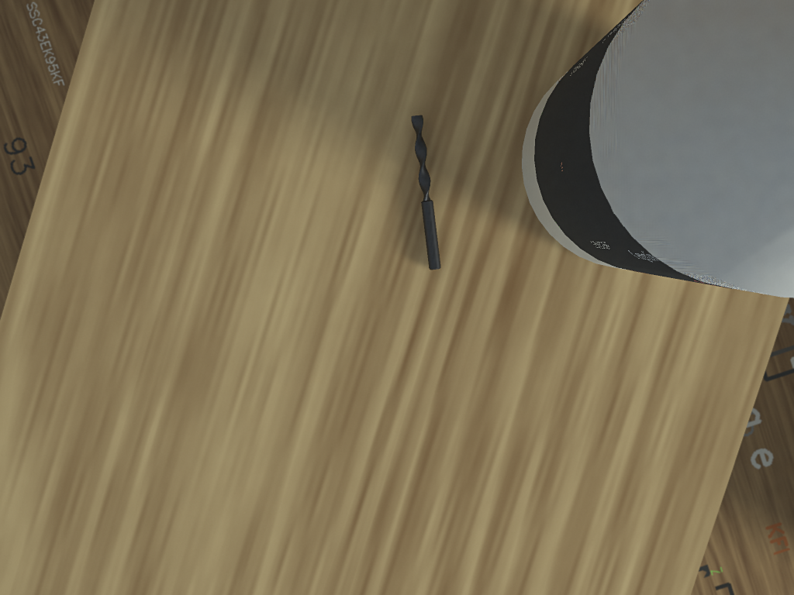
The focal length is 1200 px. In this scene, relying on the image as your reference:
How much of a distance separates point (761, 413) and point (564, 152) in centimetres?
49.6

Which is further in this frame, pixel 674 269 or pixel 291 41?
pixel 291 41

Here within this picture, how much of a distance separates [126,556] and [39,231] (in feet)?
0.396

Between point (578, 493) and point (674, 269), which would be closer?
point (674, 269)

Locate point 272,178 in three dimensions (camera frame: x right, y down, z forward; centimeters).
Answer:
(-4.4, -4.2, 42.4)

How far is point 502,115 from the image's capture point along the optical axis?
42.2 cm

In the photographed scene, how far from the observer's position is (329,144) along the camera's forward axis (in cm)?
42.3

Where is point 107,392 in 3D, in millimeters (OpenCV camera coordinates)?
(-104, 34, 428)

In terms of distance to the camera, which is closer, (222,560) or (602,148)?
(602,148)

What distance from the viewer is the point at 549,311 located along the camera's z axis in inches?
16.78

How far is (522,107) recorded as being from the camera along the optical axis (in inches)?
16.62

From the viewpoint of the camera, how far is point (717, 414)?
42.8cm

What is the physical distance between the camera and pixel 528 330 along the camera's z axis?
0.427m

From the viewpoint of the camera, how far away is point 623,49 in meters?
0.244

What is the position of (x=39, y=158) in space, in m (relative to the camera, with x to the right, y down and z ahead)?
(-0.225, -0.088, 0.753)

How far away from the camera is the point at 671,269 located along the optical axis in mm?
279

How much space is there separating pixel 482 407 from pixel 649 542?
7.8 centimetres

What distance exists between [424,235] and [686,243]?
195mm

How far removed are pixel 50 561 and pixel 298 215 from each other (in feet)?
0.504

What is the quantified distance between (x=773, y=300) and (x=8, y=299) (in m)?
0.272

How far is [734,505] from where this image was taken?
76.5 centimetres
